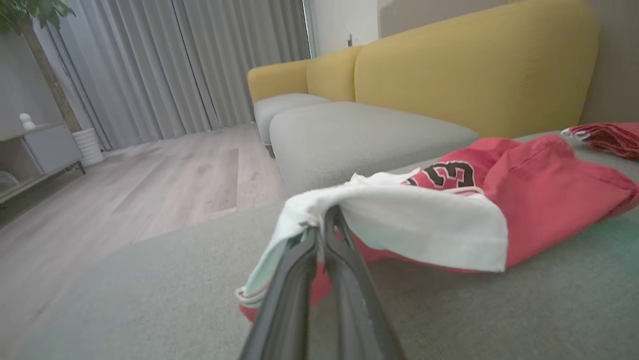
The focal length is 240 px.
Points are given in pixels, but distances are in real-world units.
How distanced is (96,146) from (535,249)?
343.8cm

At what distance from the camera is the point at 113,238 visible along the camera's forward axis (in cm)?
110.1

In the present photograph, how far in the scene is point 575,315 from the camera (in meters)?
0.169

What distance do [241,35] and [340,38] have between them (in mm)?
1494

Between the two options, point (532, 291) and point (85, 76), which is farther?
point (85, 76)

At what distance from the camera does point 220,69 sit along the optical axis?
313.7cm

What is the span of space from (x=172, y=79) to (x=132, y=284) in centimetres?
352.9

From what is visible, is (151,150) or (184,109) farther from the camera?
(184,109)

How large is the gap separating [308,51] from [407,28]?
2261mm

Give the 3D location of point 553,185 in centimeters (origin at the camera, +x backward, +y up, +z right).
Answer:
(-25.9, 0.6, 25.9)

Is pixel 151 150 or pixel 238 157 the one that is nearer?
pixel 238 157

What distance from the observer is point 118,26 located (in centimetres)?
266.9

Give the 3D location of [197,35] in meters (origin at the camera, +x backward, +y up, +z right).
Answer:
(-2.922, 1.907, -1.496)

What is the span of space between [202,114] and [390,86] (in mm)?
2869

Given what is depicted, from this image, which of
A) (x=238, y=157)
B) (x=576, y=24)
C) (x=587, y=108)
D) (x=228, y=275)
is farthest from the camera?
(x=238, y=157)

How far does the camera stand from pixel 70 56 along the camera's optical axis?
8.610ft

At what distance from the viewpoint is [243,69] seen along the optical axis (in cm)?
320.8

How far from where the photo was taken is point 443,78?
0.858 meters

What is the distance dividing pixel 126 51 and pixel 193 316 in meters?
3.787

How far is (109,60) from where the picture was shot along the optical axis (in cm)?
275.5

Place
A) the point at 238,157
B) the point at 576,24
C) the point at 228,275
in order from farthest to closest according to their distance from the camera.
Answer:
the point at 238,157 > the point at 576,24 > the point at 228,275

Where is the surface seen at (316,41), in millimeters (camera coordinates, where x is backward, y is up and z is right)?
(-2988, 1850, -34)

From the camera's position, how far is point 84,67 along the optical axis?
8.871 ft
